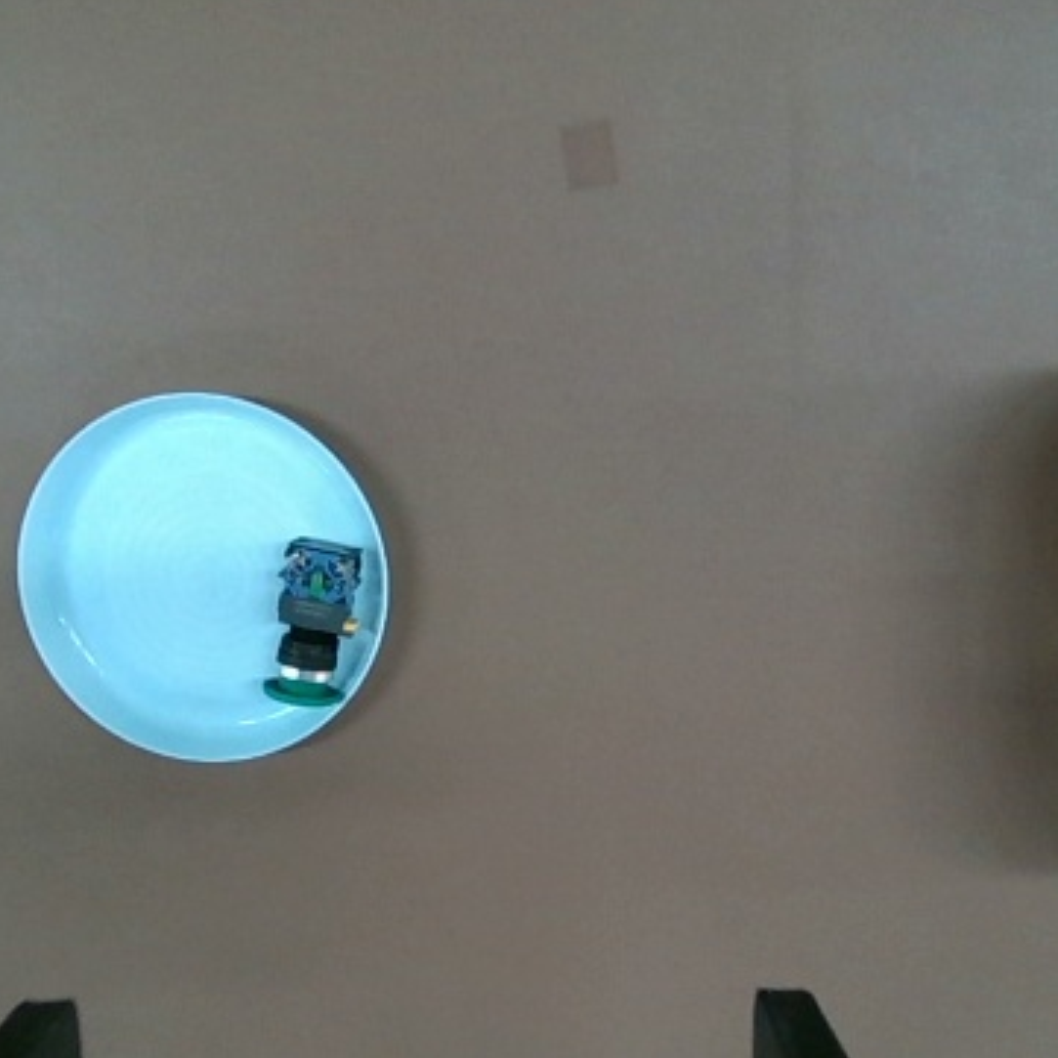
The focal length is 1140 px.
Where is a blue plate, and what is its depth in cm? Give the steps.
Position in the image: (165, 514)
Endpoints: (202, 394), (202, 760)
Span in pixels = 760 - 394 = 366 px
Physical span ≈ 18.3 cm
Distance = focal length * physical span / span in pixels = 1140 * 18.3 / 366 = 57.0 cm
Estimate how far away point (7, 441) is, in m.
0.566
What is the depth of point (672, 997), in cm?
60.0
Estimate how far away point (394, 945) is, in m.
0.604
